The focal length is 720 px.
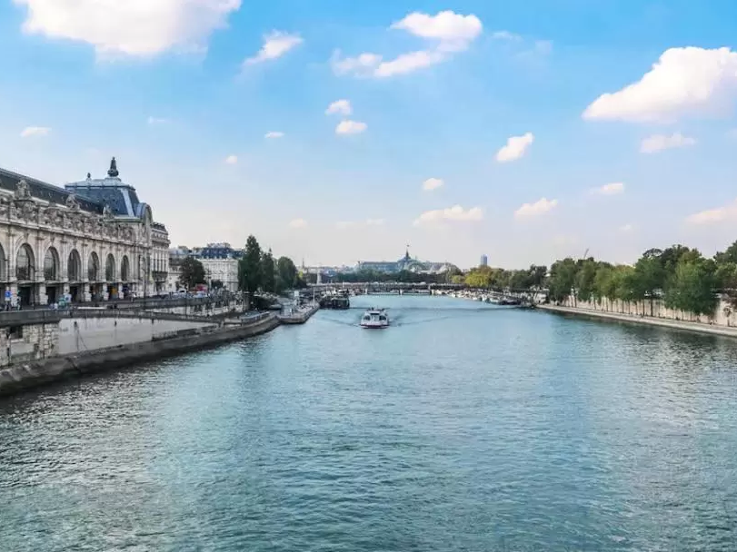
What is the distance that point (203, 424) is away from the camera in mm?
31708

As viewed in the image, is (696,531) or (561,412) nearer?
(696,531)

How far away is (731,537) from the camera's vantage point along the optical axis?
18.8 metres

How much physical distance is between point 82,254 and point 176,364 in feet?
98.9

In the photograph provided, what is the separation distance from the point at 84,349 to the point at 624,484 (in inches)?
1536

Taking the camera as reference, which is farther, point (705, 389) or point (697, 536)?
point (705, 389)

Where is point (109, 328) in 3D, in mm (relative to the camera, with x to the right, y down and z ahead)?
(-19762, 3990, 54824)

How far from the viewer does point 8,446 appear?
26.9 m

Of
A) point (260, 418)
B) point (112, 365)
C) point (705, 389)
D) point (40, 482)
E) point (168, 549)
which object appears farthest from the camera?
point (112, 365)

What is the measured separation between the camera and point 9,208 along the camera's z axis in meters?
61.4

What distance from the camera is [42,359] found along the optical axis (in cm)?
4388

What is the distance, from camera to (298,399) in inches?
1499

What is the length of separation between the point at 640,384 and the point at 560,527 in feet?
86.7

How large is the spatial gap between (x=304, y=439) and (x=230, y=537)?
10080 millimetres

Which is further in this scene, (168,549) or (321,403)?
(321,403)

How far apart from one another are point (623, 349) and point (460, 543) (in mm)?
51678

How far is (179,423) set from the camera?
31686mm

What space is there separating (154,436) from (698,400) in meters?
27.0

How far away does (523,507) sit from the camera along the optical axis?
2076 cm

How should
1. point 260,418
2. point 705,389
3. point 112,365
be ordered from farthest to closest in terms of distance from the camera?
point 112,365 > point 705,389 > point 260,418

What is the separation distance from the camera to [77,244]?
76385mm

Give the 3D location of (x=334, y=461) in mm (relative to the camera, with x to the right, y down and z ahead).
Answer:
(-1191, 6570, 25446)

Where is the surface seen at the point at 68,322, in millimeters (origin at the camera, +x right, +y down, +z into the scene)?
(-20448, 3193, 48976)
